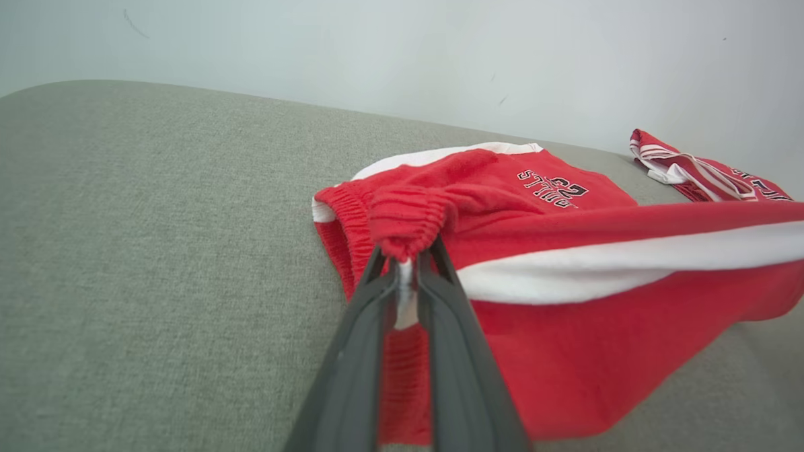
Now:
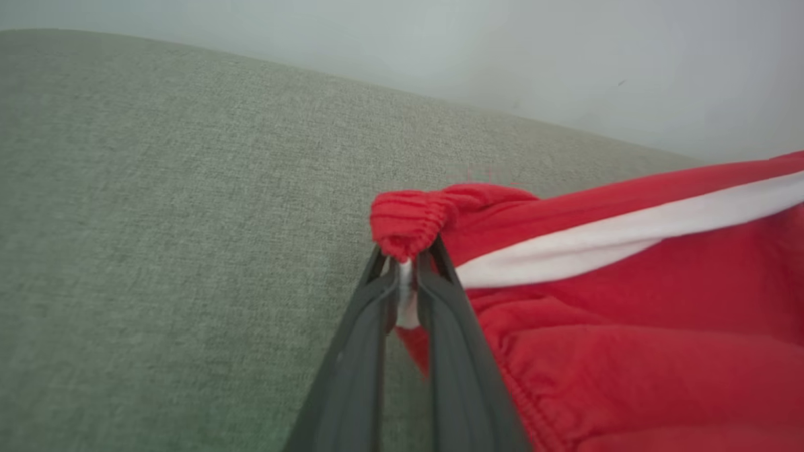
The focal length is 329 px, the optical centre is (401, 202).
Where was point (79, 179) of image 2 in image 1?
[163, 127]
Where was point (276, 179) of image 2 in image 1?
[257, 127]
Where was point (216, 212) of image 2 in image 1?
[229, 136]
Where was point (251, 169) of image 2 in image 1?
[244, 124]
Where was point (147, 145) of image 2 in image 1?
[193, 117]
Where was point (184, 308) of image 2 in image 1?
[216, 160]
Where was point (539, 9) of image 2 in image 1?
[428, 53]
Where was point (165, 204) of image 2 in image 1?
[205, 133]
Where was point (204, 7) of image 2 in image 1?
[211, 73]
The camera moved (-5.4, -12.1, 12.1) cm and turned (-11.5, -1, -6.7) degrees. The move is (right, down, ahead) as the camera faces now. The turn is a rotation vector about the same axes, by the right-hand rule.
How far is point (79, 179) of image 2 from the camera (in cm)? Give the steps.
Match in image 1: (163, 127)
Lens distortion: too large to triangulate
Estimated depth ~ 11.4 cm
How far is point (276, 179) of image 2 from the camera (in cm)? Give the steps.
Match in image 1: (257, 127)
Lens distortion: small
Corrected for the turn = (257, 127) rotated by (11.5, 1, 6.7) degrees = (268, 36)
Shift in y = 36 - 179 = -143 px
Pixels from centre = 36 - 202 = -166 px
Depth = (focal length * move down - pixels from centre * move ahead) / shift = (329 * (-12.1) - (-166) * 12.1) / (-143) = (-3980.9 - (-2008.6)) / (-143) = -1972.3 / (-143) = 13.8 cm
